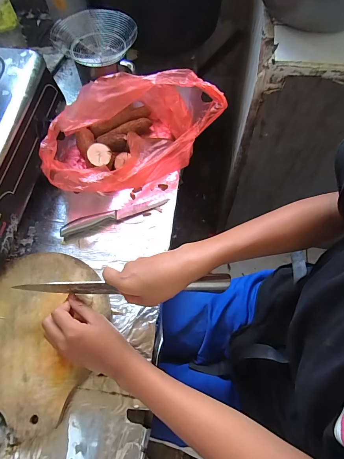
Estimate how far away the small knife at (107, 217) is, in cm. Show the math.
Edge pixels: (60, 232), (167, 198)
Actual size across the line of sight ≈ 22.5 cm
Size in the image = sqrt((167 - 60)^2 + (232 - 198)^2) = 112 px
Focal length ≈ 280 px
Depth = focal length * actual size / size in the image = 280 * 22.5 / 112 = 56.2 cm
